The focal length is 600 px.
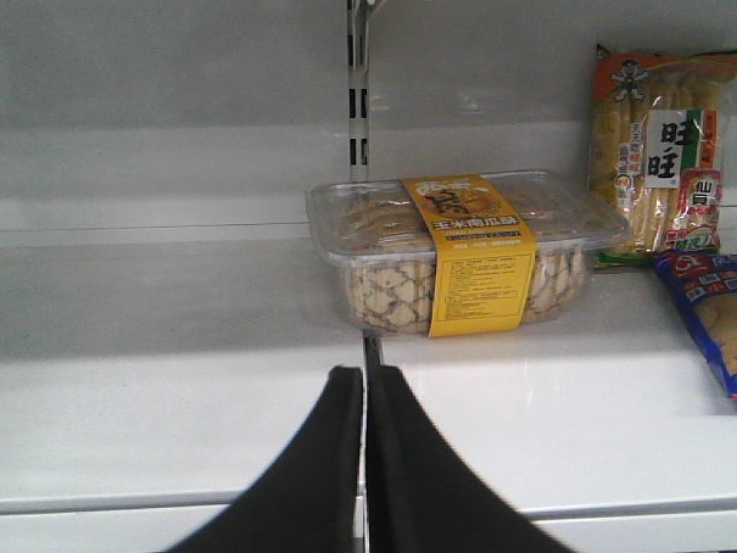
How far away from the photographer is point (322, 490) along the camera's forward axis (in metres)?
0.075

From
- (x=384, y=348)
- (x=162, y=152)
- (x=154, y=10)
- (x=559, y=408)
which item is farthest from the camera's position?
(x=162, y=152)

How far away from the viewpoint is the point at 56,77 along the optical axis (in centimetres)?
56.7

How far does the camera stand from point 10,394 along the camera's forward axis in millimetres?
438

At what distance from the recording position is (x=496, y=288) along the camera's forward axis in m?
0.445

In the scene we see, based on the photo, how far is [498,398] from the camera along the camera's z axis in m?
0.417

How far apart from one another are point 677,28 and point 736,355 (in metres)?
0.321

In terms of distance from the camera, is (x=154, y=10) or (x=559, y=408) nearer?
(x=559, y=408)

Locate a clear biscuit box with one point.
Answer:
[464,249]

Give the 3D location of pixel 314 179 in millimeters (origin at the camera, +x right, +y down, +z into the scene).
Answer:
(-54, -99, 618)

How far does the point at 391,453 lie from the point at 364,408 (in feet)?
0.049

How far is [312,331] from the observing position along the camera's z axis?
0.494 meters

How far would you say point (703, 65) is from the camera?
1.779 ft

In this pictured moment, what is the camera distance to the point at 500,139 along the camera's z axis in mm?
604

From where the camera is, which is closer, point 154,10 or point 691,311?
point 691,311

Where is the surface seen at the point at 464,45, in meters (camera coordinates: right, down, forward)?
(0.090, -0.215, 0.559)

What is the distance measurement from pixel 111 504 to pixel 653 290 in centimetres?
45.4

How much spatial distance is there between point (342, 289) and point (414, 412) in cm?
36.6
